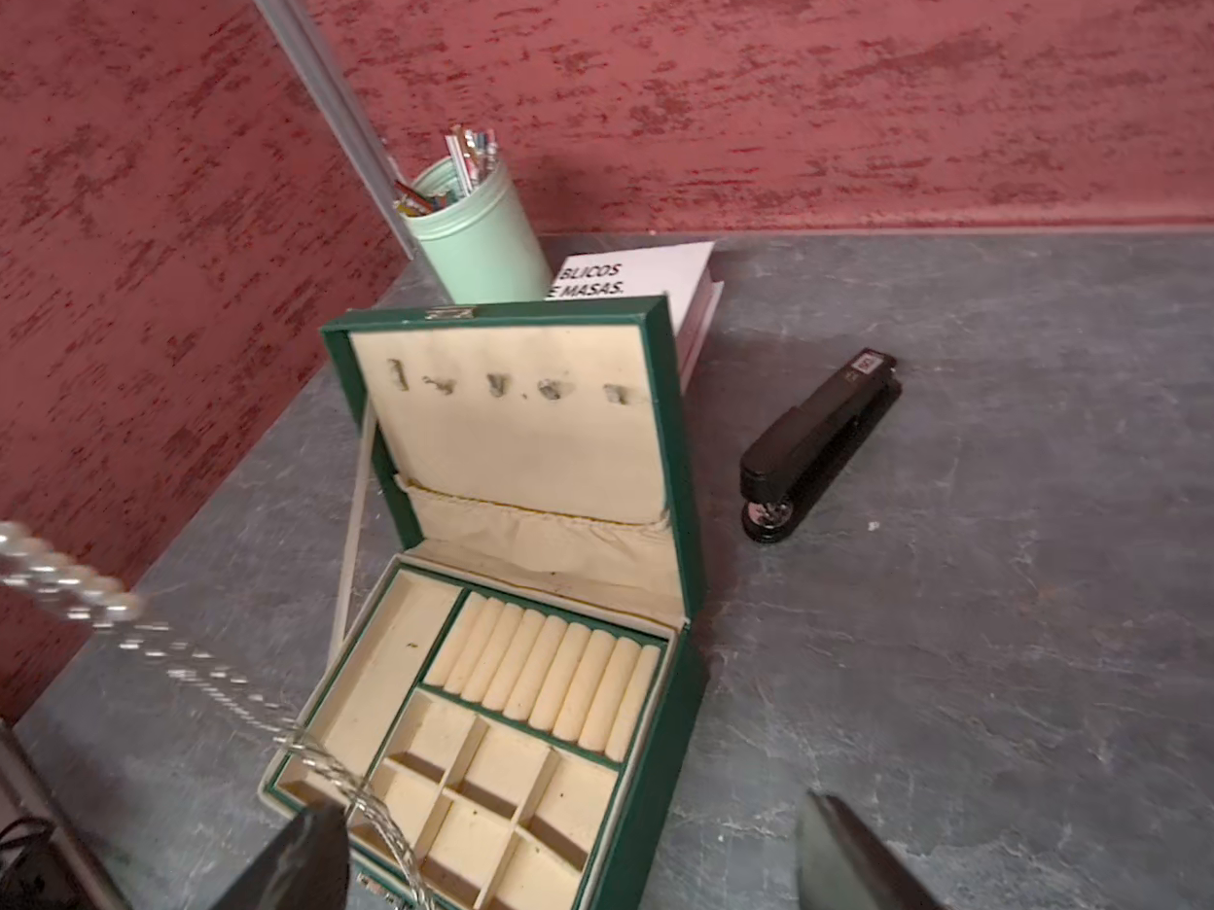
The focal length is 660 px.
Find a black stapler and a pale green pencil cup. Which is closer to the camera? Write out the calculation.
Black stapler: at (823, 440), depth: about 43.4 cm
Pale green pencil cup: at (482, 236), depth: about 59.7 cm
Compare the depths: 43.4 < 59.7
Closer: black stapler
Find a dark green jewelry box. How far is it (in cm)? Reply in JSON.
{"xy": [638, 805], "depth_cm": 33.7}
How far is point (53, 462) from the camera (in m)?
0.66
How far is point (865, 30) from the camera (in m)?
0.50
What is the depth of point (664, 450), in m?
0.33
